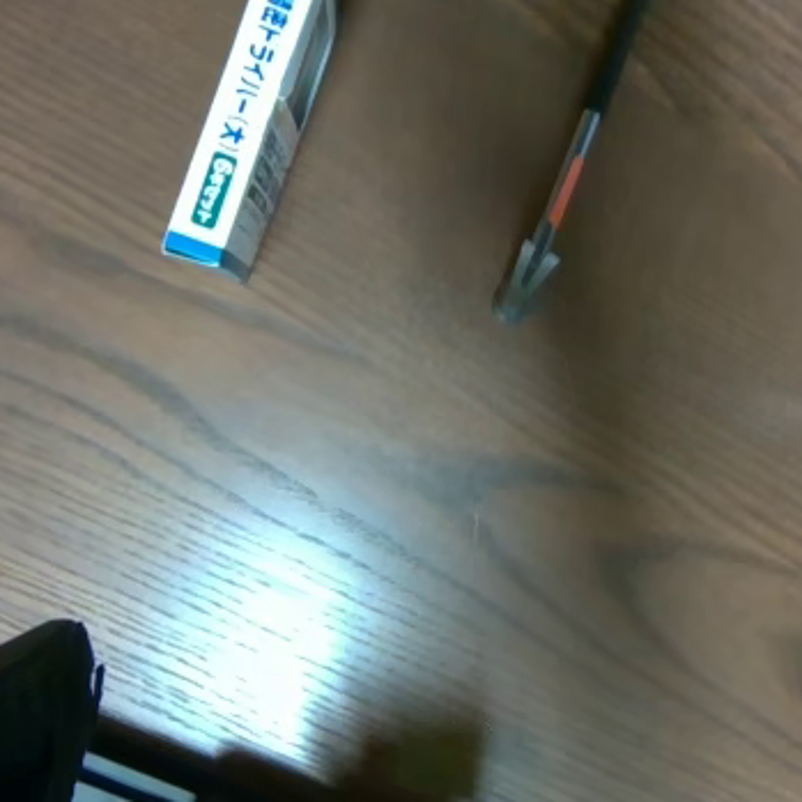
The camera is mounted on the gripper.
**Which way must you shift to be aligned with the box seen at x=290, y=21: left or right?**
Left.

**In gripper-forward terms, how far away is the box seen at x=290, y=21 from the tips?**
9.2 inches.

